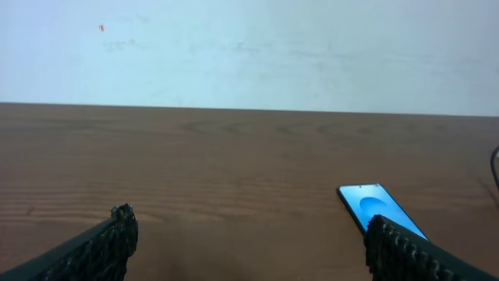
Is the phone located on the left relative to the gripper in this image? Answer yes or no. No
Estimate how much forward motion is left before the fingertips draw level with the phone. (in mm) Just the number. 215
